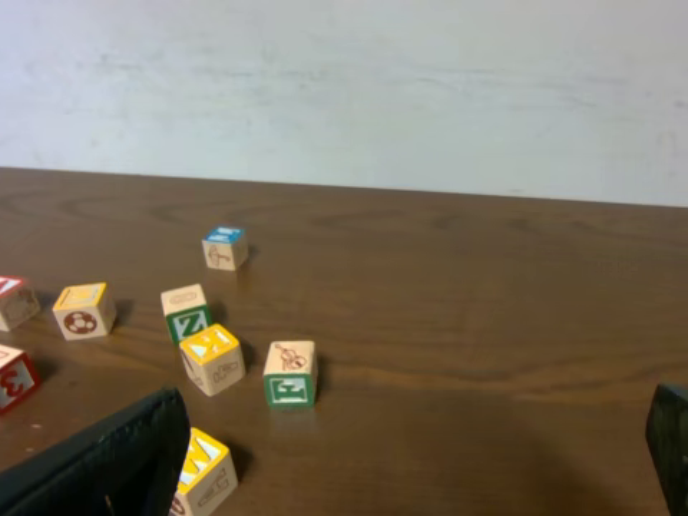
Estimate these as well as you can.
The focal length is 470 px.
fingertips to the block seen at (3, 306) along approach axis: 0.224 m.
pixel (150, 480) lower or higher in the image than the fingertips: Lower.
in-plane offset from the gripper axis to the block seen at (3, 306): 0.305 m to the left; 0.106 m down.
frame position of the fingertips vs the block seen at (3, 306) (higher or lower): Lower.
